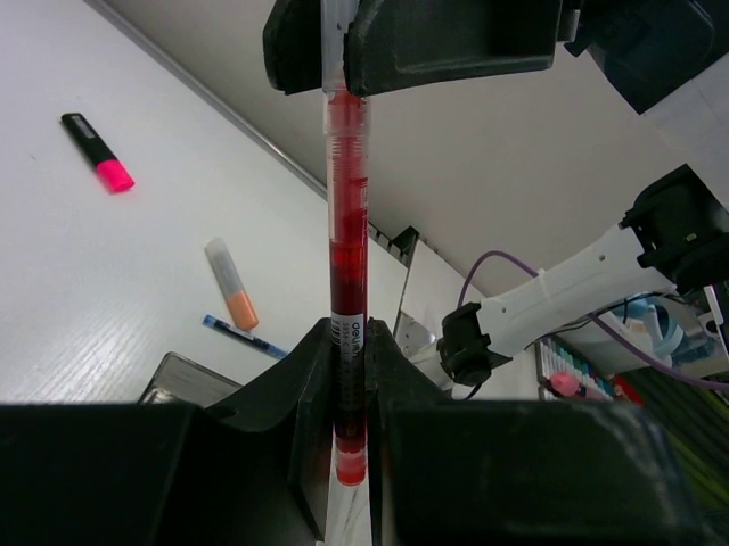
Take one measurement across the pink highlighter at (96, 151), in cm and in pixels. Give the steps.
Real span ≈ 10.8 cm
Opposite edges: (68, 113), (124, 189)
Span in the image = √((124 - 68)² + (189 - 113)²) = 94 px
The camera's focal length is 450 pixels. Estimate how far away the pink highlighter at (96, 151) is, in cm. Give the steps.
Depth = focal length × real span / span in the image = 450 × 10.8 / 94 = 51.7 cm
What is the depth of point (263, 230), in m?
0.619
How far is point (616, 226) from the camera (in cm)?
43.9
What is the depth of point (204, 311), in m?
0.498
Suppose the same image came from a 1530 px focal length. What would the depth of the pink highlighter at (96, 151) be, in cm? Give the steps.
Depth = focal length × real span / span in the image = 1530 × 10.8 / 94 = 175.8 cm
